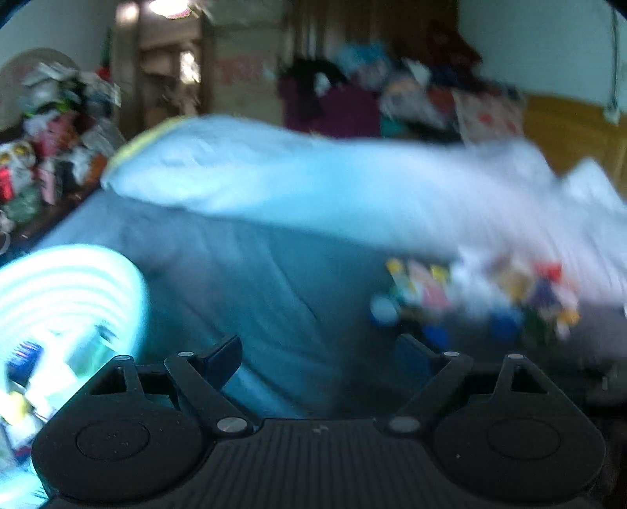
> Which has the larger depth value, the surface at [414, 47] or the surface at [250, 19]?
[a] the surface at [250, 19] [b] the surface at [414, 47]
[b] the surface at [414, 47]
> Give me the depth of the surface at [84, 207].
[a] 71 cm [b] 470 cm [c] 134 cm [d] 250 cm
[a] 71 cm
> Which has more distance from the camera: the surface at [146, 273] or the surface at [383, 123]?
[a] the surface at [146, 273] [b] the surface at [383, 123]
[b] the surface at [383, 123]
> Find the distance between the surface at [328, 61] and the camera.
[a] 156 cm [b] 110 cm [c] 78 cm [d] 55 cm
[a] 156 cm
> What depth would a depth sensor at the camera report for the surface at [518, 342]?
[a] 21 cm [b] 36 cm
[b] 36 cm
